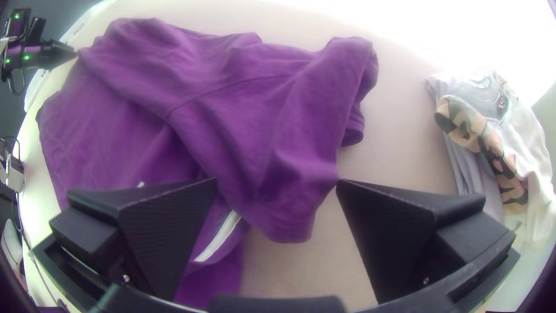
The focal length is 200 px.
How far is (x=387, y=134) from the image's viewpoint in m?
0.189

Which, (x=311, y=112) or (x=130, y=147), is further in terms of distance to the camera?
(x=130, y=147)

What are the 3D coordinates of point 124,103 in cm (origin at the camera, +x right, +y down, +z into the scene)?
(-19.4, -3.7, 19.3)

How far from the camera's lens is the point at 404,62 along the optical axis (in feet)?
0.790

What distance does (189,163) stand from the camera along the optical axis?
158 mm

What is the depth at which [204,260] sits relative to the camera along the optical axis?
0.105m

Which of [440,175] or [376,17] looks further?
[376,17]

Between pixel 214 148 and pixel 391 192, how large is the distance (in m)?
0.120

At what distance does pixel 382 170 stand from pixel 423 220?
5.57 inches

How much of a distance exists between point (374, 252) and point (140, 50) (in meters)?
0.335

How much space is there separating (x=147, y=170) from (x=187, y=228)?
0.340 feet

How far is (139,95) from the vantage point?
183 mm

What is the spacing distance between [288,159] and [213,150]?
0.208ft

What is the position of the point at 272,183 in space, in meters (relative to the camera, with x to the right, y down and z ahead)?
(-0.003, 0.029, 0.110)

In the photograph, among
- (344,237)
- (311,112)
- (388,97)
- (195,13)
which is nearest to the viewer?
(311,112)

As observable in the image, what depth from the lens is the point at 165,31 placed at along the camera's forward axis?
0.743 ft

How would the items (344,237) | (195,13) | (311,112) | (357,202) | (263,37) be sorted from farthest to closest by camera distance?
1. (195,13)
2. (263,37)
3. (344,237)
4. (311,112)
5. (357,202)

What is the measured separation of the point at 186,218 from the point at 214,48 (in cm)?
19.5

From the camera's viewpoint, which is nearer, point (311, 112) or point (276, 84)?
point (311, 112)

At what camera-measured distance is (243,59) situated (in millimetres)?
170

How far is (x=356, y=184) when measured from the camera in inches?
3.33

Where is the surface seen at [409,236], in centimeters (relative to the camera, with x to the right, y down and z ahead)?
(4.3, 3.4, 4.8)

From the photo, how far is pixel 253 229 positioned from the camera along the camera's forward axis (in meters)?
0.150
